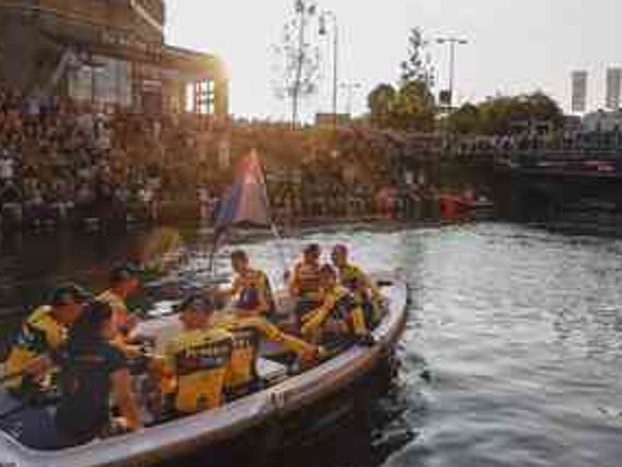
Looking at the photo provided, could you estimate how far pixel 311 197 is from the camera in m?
38.7

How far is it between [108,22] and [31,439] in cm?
5741

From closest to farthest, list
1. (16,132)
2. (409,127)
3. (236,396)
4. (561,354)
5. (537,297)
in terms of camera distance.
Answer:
(236,396), (561,354), (537,297), (16,132), (409,127)

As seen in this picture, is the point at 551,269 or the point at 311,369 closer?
the point at 311,369

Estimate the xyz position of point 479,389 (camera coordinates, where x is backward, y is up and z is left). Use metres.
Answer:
(-10.74, -2.17, -2.35)

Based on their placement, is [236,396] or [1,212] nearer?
[236,396]

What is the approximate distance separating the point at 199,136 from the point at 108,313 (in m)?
32.7

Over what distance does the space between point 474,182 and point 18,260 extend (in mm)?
37014

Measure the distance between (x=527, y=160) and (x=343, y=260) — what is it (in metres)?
44.0

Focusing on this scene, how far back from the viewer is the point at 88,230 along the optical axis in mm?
28358

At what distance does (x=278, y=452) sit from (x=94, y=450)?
7.34 feet

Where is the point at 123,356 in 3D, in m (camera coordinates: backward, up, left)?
(-6.65, -1.01, 1.51)

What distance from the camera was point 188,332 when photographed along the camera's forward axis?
7.25m

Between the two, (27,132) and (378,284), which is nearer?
(378,284)

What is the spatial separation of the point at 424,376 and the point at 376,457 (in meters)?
3.21

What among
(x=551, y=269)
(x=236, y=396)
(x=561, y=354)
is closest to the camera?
(x=236, y=396)

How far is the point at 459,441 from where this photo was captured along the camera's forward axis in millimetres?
8759

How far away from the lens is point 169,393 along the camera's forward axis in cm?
728

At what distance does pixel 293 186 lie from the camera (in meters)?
38.9

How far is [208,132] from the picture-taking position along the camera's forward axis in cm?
3965

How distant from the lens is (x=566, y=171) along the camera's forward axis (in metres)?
49.2

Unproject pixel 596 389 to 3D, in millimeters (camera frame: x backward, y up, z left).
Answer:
(-10681, -2189, -4017)

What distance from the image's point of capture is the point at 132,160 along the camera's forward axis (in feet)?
111
